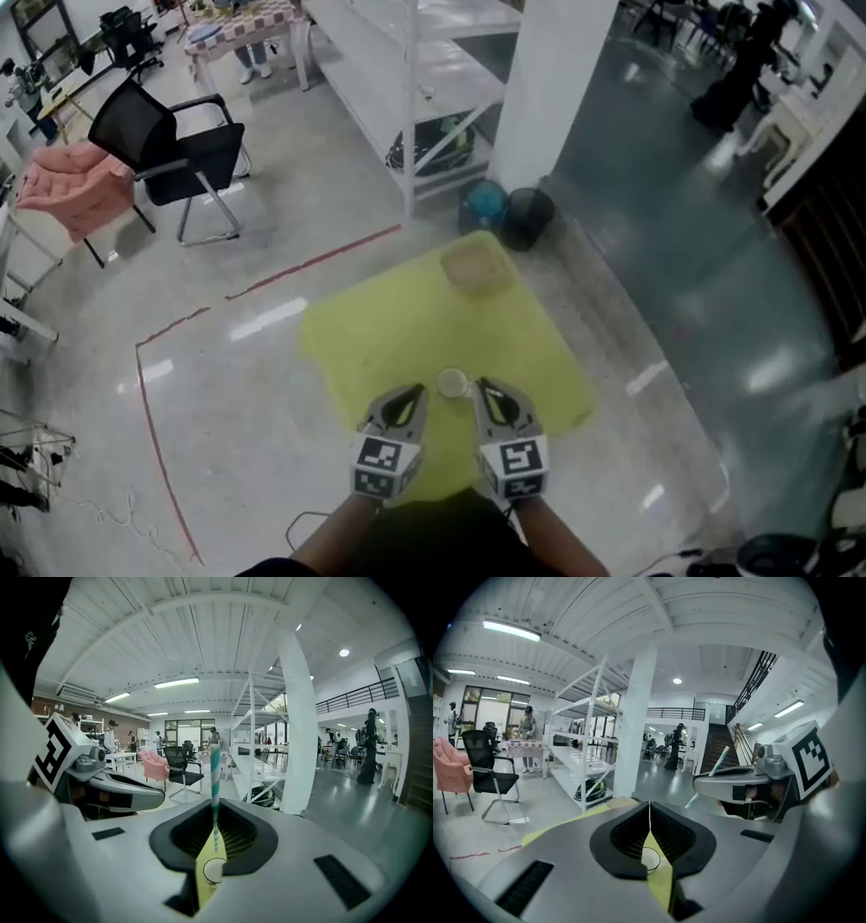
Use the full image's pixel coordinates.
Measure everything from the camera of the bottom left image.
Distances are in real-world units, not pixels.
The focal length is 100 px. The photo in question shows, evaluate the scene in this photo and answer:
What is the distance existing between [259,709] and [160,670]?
8.570 feet

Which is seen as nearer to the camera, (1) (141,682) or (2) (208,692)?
(1) (141,682)

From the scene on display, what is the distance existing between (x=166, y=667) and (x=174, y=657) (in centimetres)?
42.3

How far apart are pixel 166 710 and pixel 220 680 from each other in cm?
338.5

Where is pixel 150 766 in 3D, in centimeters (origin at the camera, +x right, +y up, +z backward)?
(-142.5, -37.7, -200.1)

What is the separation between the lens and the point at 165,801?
1.682 meters

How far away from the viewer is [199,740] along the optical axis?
16.072ft

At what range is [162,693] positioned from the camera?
3.300 metres

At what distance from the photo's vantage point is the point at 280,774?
1282 mm

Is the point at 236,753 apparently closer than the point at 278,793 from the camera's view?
No

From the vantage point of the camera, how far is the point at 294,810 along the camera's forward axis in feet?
3.015

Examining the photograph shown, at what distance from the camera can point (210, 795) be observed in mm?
1994

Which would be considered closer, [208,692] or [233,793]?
[233,793]

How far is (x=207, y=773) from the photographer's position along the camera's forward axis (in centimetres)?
334.8

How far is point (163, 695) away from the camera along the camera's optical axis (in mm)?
3453

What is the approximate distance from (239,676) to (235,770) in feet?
8.717

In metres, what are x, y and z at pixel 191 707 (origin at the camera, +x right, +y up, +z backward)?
(-1.153, 1.925, -4.495)
